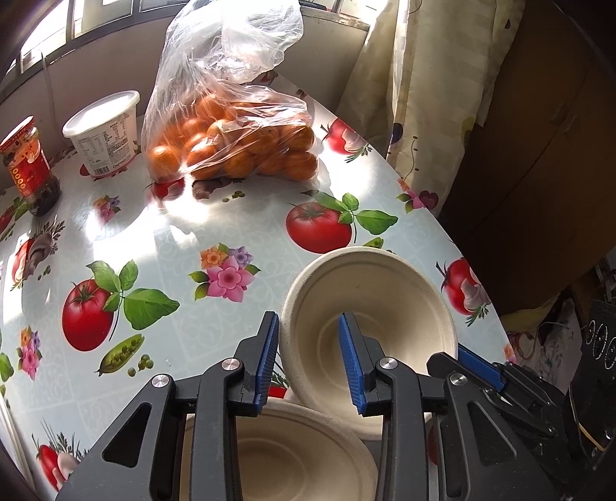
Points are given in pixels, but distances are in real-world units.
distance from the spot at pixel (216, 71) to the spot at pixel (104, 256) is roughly 8.5in
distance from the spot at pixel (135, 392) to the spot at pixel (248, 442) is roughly 3.7in
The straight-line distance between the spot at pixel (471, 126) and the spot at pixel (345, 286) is 15.5in.
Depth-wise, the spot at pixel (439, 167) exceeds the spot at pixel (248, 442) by 10.0in.
